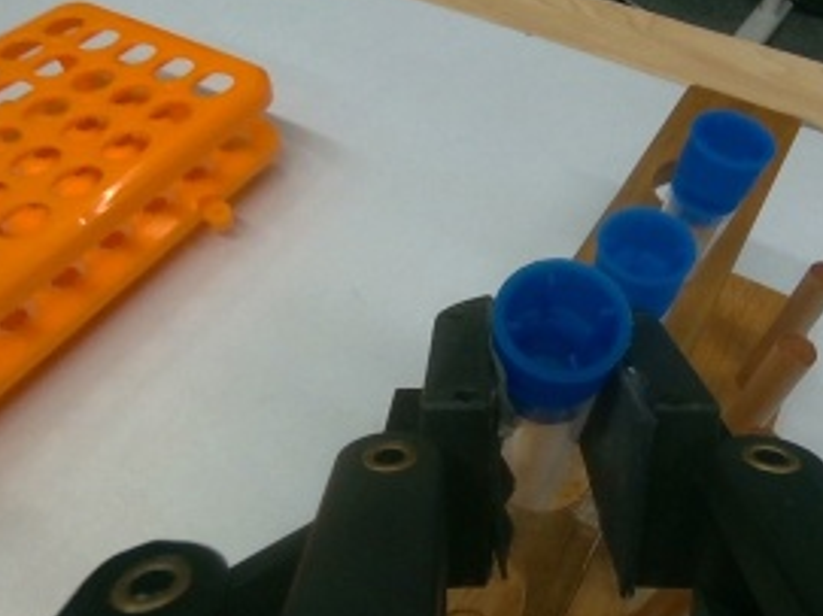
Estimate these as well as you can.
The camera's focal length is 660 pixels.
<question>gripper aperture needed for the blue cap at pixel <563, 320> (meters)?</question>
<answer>I'd estimate 0.019 m.</answer>
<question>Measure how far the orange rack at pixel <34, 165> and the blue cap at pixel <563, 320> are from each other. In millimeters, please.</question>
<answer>The distance is about 240 mm.</answer>
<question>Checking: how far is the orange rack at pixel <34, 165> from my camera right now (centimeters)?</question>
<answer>Looks like 24.3 cm.</answer>
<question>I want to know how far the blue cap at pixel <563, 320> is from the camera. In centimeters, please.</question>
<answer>Approximately 8.9 cm.</answer>
